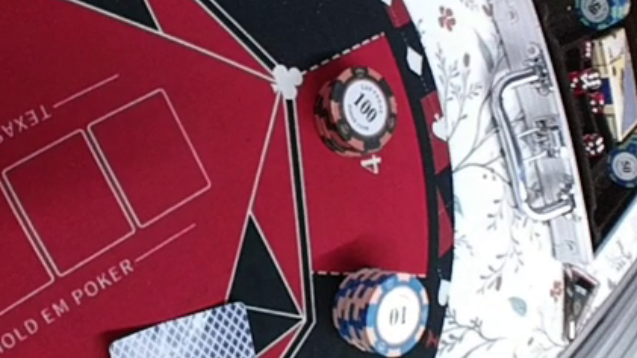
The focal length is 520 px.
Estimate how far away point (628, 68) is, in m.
0.381
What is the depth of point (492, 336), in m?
0.309
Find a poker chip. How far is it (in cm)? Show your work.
Position in the image: (354, 109)
Opposite edges: (354, 67), (354, 154)
Apparent size = 154 - 67 = 87 px
Real size ≈ 4.1 cm
Distance from the camera = focal length * real size / apparent size = 520 * 4.1 / 87 = 24.5 cm
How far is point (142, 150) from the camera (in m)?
0.200
